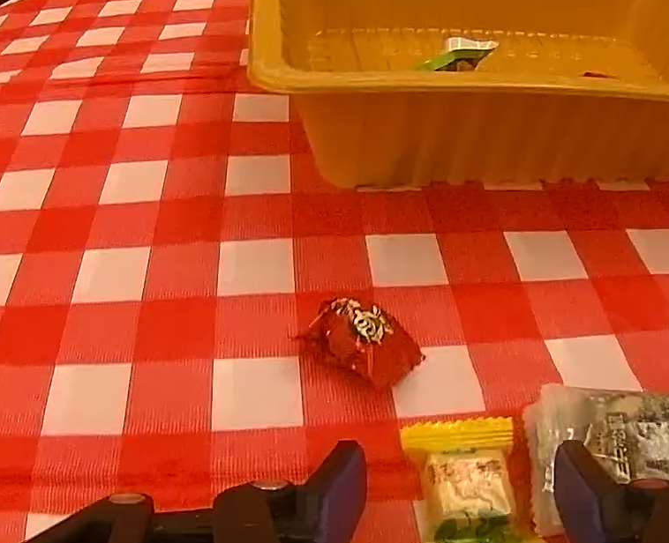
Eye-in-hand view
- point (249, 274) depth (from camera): 23.7 centimeters
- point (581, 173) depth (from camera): 27.7 centimeters
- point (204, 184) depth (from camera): 27.5 centimeters
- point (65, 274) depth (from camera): 23.7 centimeters
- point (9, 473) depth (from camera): 17.6 centimeters
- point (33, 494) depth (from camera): 17.1 centimeters
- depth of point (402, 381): 20.2 centimeters
